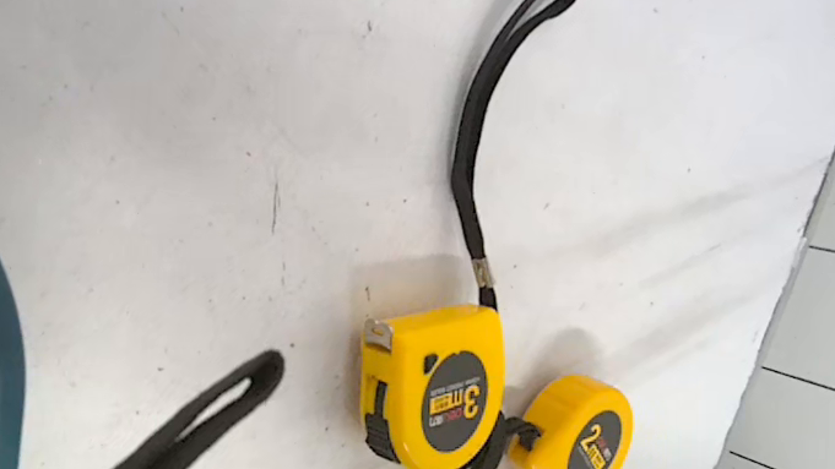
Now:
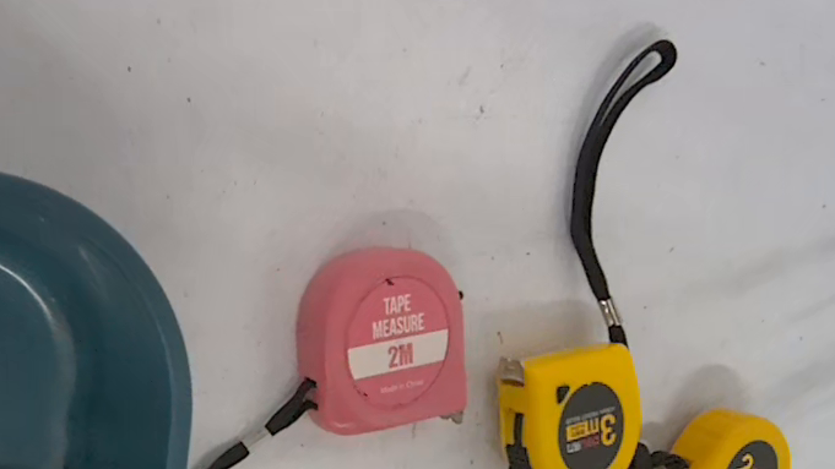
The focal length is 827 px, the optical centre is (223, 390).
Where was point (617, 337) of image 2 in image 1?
[487, 299]
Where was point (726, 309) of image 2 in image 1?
[589, 270]
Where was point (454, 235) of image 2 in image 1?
[329, 174]
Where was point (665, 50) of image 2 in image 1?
out of view
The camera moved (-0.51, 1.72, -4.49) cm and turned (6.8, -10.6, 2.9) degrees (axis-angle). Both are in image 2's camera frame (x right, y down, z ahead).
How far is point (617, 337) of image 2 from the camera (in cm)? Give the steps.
Match in image 1: (487, 299)
Lens distortion: small
Corrected for the turn = (487, 299) rotated by (-6.8, 10.6, -2.9) degrees = (663, 376)
Disparity in x = 663 - 617 = 46 px
Pixels from centre = 663 - 223 = 440 px
Depth = (focal length * move right - pixels from centre * move ahead) / disparity = (827 * (-0.51) - 440 * (-4.49)) / 46 = (-421.77 - (-1975.6)) / 46 = 1553.83 / 46 = 33.8 cm
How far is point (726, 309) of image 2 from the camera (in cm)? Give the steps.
Match in image 1: (589, 270)
Lens distortion: small
Corrected for the turn = (589, 270) rotated by (-6.8, 10.6, -2.9) degrees = (780, 338)
Disparity in x = 780 - 726 = 54 px
Pixels from centre = 780 - 223 = 557 px
Depth = (focal length * move right - pixels from centre * move ahead) / disparity = (827 * (-0.51) - 557 * (-4.49)) / 54 = (-421.77 - (-2500.93)) / 54 = 2079.16 / 54 = 38.5 cm
